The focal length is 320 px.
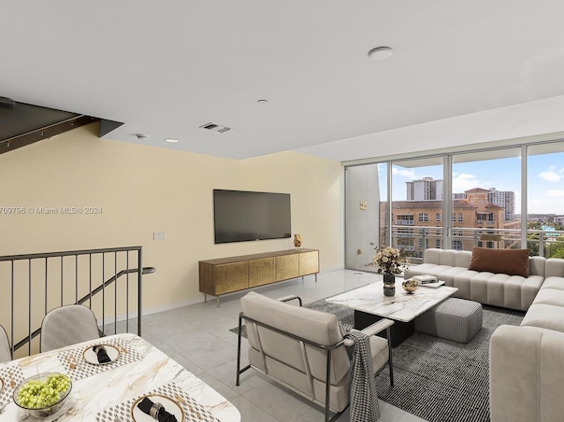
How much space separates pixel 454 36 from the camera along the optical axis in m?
1.73

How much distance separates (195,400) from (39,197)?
3365mm

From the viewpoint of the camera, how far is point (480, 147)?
5.73m

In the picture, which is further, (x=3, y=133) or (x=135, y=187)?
(x=135, y=187)

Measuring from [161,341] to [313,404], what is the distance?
6.34 feet

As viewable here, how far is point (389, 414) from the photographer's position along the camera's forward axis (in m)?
2.22

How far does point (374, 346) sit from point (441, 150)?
16.5 feet

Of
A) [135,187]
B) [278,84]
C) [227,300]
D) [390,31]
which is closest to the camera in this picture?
[390,31]

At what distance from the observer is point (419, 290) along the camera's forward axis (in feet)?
12.9

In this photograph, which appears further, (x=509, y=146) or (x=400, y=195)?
(x=400, y=195)

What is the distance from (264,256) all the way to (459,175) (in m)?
4.06

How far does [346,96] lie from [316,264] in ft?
13.7

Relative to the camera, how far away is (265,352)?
2.39 m

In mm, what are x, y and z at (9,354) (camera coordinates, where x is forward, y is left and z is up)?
(1855, 1592, -839)

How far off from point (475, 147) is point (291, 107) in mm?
4500

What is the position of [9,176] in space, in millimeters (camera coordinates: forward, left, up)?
(3325, 2855, 359)

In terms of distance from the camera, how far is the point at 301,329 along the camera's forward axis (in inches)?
79.4

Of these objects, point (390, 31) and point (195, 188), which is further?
point (195, 188)

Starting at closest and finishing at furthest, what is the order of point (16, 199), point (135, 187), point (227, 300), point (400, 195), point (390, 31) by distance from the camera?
point (390, 31) → point (16, 199) → point (135, 187) → point (227, 300) → point (400, 195)

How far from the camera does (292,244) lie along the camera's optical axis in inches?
256

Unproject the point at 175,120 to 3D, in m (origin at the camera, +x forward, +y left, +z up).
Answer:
(3.24, 1.09, 0.92)

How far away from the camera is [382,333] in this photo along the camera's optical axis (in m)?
3.47

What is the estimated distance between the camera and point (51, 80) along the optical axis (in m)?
2.26
